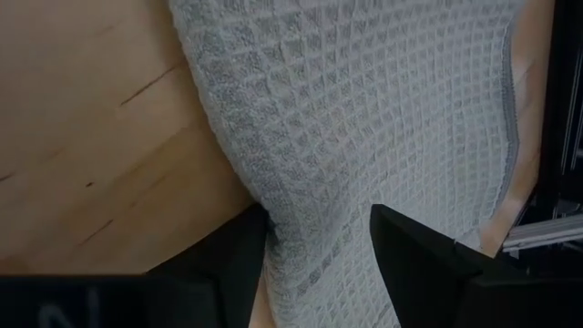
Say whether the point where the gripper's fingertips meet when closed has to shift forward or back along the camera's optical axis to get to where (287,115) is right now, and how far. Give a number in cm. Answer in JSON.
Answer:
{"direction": "back", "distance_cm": 1.8}

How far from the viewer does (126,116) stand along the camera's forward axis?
0.061 metres

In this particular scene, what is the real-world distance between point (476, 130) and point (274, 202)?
156 mm

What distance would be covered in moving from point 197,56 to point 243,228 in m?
0.046

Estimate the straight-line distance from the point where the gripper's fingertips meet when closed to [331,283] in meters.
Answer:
0.033

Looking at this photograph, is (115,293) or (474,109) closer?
(115,293)

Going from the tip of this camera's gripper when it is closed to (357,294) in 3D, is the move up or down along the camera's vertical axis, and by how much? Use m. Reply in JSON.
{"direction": "down", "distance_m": 0.041}

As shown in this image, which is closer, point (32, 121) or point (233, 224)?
point (32, 121)

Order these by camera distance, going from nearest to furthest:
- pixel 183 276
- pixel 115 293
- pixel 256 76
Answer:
pixel 115 293, pixel 183 276, pixel 256 76

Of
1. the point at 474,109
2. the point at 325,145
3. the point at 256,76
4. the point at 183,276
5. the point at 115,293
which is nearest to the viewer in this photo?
the point at 115,293

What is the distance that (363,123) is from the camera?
0.396ft

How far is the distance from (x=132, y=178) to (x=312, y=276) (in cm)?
7.6

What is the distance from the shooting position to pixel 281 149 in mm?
93

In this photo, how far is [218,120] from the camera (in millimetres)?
78

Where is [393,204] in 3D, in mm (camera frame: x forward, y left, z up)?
(144, -49, -18)

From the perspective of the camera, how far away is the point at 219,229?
0.081m

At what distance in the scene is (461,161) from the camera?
0.183 meters

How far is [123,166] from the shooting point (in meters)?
0.064

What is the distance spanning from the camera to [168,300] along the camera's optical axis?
40mm

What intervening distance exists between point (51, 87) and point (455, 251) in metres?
0.088

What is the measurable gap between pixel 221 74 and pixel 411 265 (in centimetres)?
6.9

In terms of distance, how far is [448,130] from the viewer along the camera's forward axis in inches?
6.62

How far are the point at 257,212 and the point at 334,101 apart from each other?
49 millimetres

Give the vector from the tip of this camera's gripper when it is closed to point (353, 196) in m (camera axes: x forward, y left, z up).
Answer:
(0.012, -0.015, 0.007)

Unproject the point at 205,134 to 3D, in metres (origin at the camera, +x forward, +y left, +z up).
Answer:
(0.078, 0.023, 0.009)

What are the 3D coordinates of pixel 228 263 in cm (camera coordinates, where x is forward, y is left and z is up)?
(6.4, 1.4, -2.1)

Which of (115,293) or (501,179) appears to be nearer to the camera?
(115,293)
